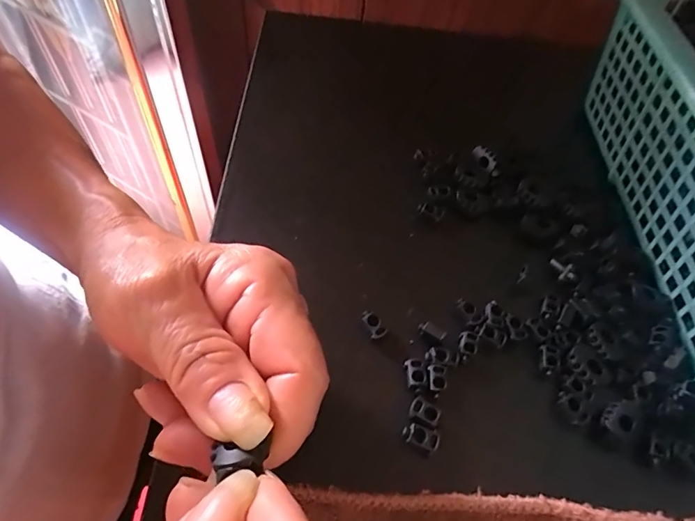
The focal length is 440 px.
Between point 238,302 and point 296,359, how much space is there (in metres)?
0.028

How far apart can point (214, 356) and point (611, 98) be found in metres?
0.288

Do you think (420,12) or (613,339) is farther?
(420,12)

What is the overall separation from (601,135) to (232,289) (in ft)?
0.897

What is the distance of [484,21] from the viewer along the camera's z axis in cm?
48.6

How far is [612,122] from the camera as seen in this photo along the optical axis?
27.8 cm

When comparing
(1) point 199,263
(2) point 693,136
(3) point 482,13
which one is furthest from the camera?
(3) point 482,13

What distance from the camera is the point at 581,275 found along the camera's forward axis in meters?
0.244

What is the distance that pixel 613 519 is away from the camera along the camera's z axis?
0.560 ft

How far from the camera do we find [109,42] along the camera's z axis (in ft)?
1.780

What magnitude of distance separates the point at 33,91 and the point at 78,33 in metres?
0.388

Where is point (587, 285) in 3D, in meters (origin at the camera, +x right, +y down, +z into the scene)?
(0.132, 0.014, 0.242)

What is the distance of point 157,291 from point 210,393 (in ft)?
0.119

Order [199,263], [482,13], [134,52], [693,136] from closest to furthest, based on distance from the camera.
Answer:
[199,263] → [693,136] → [482,13] → [134,52]

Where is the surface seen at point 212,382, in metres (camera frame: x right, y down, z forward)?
(-0.040, 0.036, 0.132)

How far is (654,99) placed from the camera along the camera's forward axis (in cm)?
23.3

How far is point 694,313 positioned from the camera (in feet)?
0.709

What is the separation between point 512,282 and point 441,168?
85mm

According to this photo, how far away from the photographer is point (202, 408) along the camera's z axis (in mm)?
130

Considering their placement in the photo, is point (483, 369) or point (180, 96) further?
point (180, 96)

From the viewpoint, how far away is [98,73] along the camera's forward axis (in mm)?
613

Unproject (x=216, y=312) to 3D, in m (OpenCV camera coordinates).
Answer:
(-0.044, 0.017, 0.148)

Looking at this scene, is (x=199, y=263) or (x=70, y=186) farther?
(x=70, y=186)
